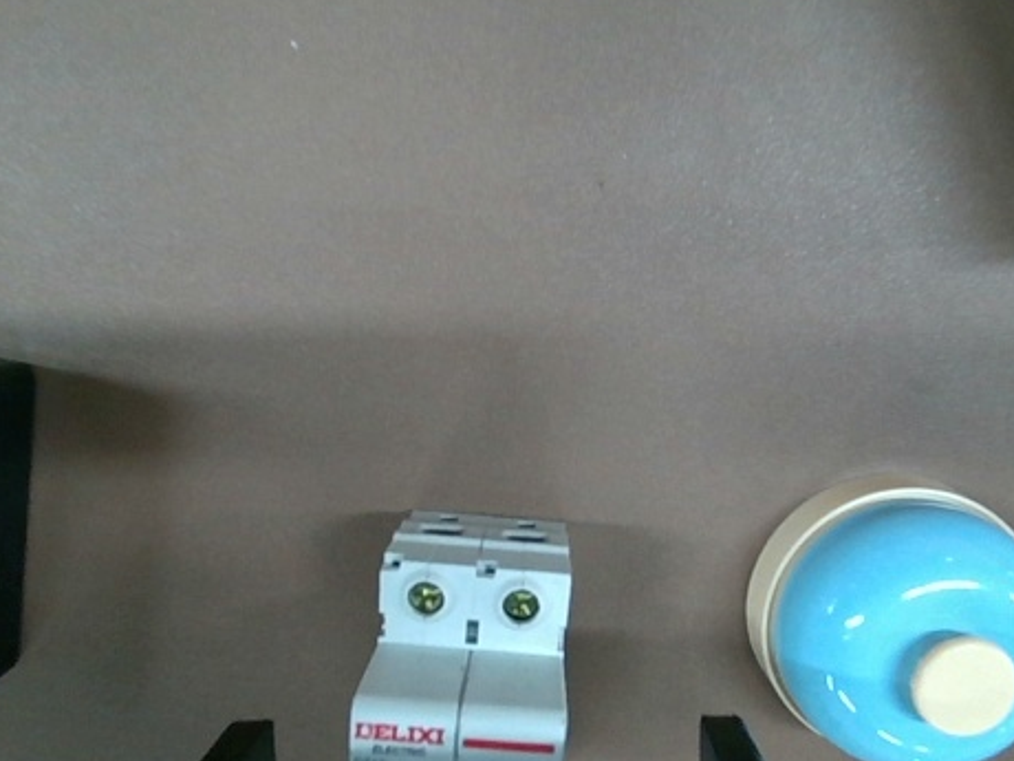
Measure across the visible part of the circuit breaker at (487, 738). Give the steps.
True size ≈ 3.5 cm
Endpoints: (348, 733), (564, 742)
Size in pixels = √((564 - 348)² + (742 - 733)²) = 216 px
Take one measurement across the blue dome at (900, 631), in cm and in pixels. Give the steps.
True size ≈ 5.9 cm
Endpoints: (806, 726), (1007, 525)
Size in pixels = √((1007 - 806)² + (726 - 525)²) = 284 px
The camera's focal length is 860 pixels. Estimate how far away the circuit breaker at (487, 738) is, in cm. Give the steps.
Depth = focal length · true size / size in pixels = 860 · 3.5 / 216 = 13.9 cm
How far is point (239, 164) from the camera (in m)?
0.180
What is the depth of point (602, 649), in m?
0.200
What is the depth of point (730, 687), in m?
0.201
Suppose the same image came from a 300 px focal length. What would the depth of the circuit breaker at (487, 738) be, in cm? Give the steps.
Depth = focal length · true size / size in pixels = 300 · 3.5 / 216 = 4.9 cm
